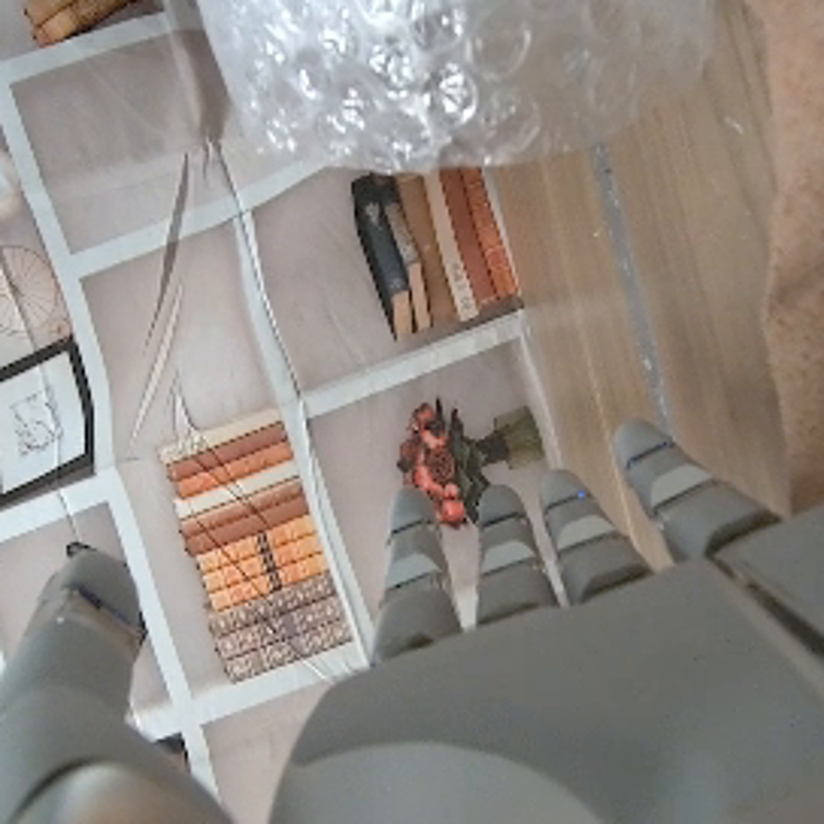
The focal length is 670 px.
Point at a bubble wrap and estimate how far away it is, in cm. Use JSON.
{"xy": [458, 19], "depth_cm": 11.4}
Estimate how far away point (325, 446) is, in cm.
55.0
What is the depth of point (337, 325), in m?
0.551
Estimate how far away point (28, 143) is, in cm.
55.5
